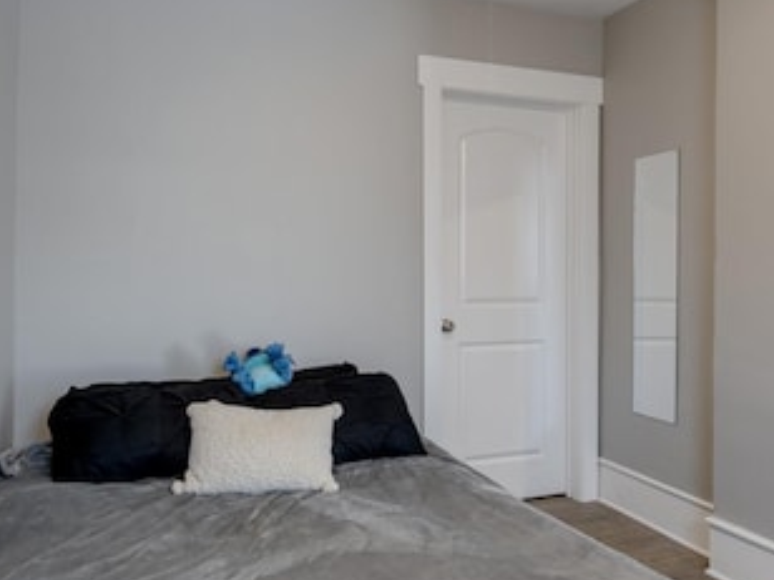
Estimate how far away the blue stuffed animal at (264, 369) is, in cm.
276.2
